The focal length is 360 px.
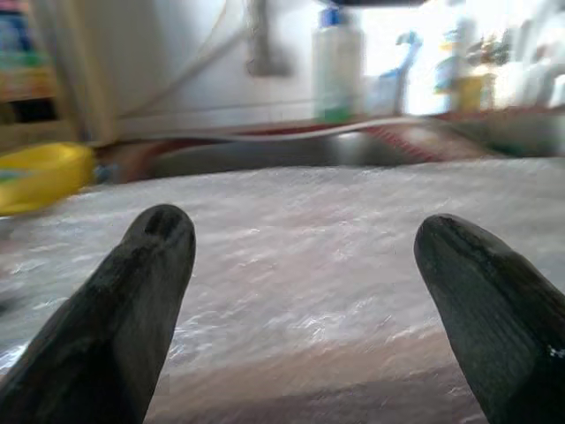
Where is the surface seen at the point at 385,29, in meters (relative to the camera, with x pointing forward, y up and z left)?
(0.707, 0.363, -0.204)

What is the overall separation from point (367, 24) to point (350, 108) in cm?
16.4

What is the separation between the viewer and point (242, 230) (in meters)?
0.27

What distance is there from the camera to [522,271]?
0.07 m

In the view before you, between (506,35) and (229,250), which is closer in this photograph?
(229,250)

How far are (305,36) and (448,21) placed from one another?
267 mm

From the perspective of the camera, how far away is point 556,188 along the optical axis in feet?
1.05

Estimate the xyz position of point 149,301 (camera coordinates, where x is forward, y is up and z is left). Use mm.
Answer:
(71, -18, 27)

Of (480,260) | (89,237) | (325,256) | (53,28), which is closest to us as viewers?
(480,260)

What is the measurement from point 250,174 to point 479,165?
9.44 inches

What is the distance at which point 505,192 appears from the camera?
1.001ft

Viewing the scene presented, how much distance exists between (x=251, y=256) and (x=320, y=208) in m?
0.07

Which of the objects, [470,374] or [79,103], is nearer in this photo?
[470,374]

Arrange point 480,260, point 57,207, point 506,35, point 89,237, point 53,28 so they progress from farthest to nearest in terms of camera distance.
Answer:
point 506,35
point 53,28
point 57,207
point 89,237
point 480,260

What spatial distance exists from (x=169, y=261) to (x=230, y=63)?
0.68 metres

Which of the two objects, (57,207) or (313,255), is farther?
(57,207)

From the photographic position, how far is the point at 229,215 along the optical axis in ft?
0.94

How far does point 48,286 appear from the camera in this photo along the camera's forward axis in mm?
232

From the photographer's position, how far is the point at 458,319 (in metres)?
0.08

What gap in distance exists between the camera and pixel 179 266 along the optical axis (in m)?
0.09

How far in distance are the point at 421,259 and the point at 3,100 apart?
60.6 centimetres

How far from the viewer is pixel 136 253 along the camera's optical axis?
7.3 cm

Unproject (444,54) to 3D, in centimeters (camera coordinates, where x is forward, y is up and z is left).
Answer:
(67.2, 29.9, -30.7)
